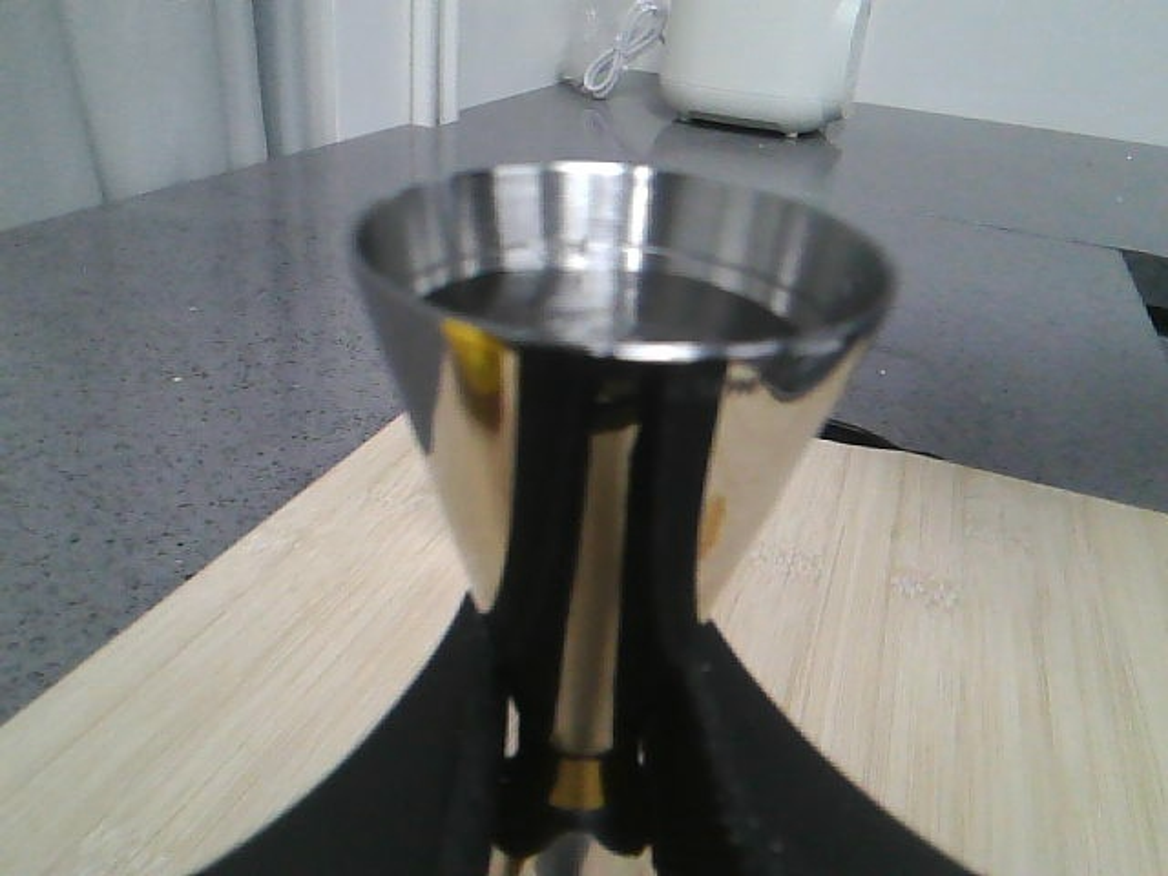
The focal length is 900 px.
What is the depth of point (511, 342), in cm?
6.1
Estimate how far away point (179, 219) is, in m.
0.566
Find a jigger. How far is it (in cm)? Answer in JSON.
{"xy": [683, 375], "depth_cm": 6.1}
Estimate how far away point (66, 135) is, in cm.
55.6
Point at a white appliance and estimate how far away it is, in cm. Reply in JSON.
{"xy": [749, 62], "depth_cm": 94.5}
